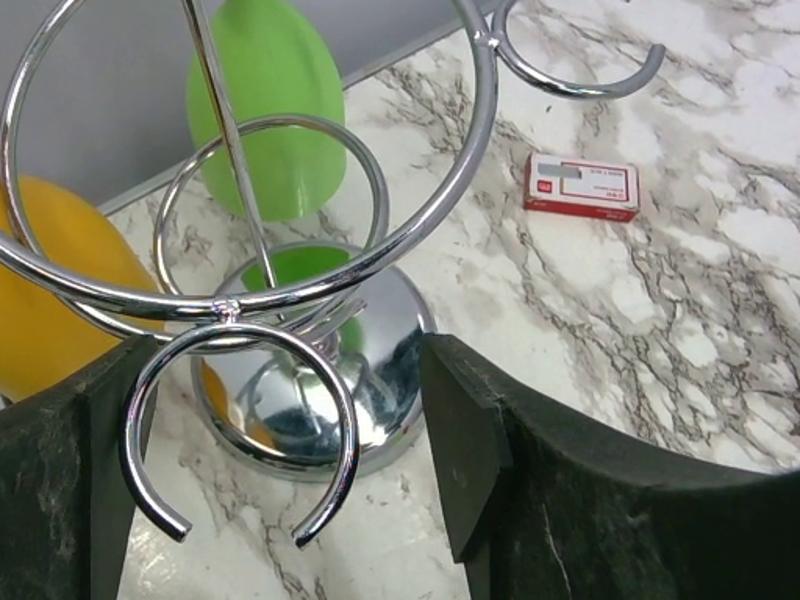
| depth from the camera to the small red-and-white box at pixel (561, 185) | 40 centimeters |
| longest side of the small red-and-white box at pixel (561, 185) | 7 centimeters |
